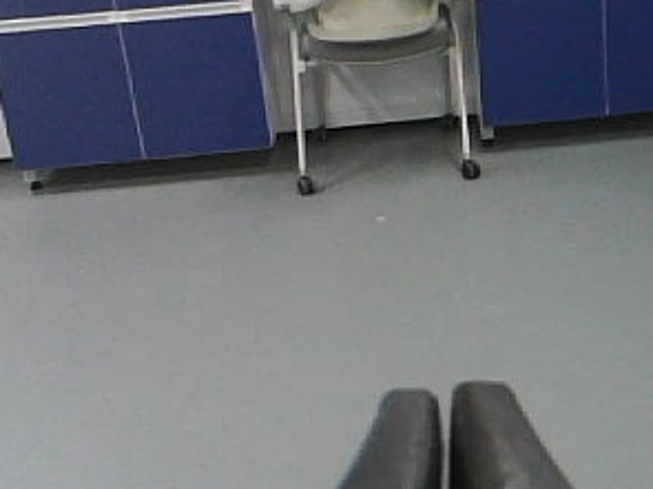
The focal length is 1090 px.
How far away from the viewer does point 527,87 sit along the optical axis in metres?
3.214

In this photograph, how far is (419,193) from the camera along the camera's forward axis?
3.002 m

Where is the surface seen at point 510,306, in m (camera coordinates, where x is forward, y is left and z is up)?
(2.284, -0.387, -0.132)

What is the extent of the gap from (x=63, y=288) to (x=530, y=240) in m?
1.122

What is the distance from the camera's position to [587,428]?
183.3 cm

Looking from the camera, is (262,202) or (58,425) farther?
(262,202)

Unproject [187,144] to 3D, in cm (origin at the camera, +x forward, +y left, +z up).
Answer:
(332.1, 41.6, 30.0)

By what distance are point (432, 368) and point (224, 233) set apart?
98.1 cm

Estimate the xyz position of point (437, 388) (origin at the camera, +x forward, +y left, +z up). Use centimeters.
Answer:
(202.4, -20.5, -26.7)

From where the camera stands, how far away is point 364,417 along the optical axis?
1.968m

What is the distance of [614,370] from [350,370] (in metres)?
0.504

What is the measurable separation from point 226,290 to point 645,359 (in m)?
0.989

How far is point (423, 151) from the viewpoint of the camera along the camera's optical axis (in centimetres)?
334.6

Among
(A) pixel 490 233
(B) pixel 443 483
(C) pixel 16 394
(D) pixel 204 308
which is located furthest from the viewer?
(A) pixel 490 233

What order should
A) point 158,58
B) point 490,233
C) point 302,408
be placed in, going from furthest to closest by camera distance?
point 158,58 → point 490,233 → point 302,408

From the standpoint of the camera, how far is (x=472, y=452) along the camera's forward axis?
99 mm

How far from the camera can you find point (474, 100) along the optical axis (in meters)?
3.482

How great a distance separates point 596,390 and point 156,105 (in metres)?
1.792

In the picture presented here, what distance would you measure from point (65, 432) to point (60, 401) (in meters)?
0.122

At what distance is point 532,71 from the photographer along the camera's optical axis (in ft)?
10.476

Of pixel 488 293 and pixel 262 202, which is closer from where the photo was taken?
pixel 488 293

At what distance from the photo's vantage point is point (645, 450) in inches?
69.11
